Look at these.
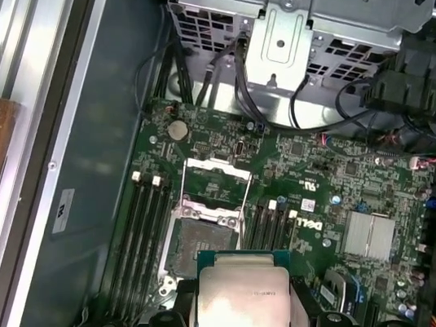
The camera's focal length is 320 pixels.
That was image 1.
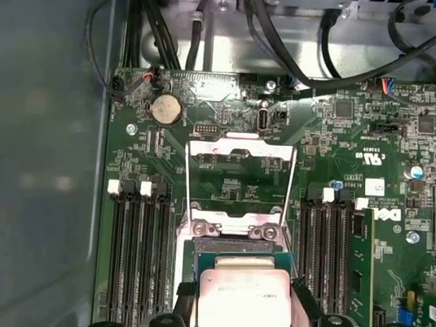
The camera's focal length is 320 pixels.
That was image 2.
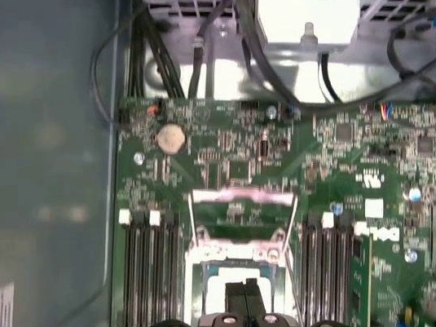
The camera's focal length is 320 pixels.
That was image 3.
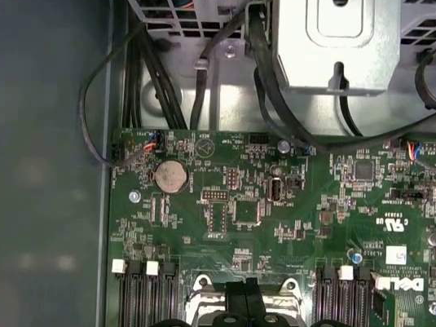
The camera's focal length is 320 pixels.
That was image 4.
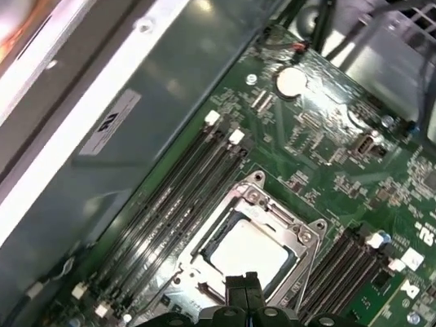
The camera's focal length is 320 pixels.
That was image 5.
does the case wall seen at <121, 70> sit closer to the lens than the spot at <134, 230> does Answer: yep
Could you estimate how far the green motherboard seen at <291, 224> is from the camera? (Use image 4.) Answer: It's roughly 205 millimeters from the lens.
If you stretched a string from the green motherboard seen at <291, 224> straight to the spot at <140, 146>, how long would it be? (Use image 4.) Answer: 109 millimeters
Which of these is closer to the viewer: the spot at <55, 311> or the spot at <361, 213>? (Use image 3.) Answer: the spot at <55, 311>
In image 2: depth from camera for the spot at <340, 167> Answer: Estimated at 219 millimeters.
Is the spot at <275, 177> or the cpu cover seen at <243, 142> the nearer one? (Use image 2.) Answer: That's the cpu cover seen at <243, 142>.
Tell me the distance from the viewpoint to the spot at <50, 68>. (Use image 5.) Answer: 82 millimeters.
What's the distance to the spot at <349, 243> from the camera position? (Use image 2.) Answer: 208 millimeters from the camera.
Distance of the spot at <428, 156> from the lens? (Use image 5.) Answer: Roughly 225 millimeters from the viewpoint.
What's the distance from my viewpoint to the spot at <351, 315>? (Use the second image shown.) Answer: Roughly 201 millimeters from the viewpoint.
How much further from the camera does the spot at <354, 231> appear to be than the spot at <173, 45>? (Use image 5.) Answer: Close to 91 millimeters.
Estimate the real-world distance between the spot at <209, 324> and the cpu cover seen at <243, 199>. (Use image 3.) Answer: I get 130 millimeters.
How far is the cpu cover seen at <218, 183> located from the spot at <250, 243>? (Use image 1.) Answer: It's about 68 millimeters.
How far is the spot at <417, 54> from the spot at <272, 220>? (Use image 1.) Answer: Approximately 190 millimeters.
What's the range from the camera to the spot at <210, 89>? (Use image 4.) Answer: Maybe 224 millimeters.
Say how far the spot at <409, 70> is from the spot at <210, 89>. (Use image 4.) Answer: That's roughly 138 millimeters.
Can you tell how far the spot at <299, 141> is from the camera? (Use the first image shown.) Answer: Somewhere near 331 millimeters.
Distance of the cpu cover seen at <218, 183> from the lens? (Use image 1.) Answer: I'd say 329 millimeters.
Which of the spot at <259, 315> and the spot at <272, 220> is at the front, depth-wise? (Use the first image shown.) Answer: That's the spot at <259, 315>.
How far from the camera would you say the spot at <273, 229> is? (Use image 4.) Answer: About 206 millimeters.
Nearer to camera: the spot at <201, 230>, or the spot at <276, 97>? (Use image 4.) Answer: That's the spot at <276, 97>.
